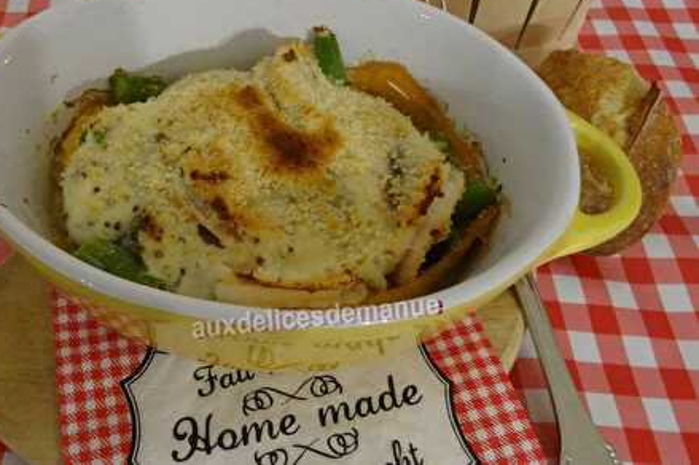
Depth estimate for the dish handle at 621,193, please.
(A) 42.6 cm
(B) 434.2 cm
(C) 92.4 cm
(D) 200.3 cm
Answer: A
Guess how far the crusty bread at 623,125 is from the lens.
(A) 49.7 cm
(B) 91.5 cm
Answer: A
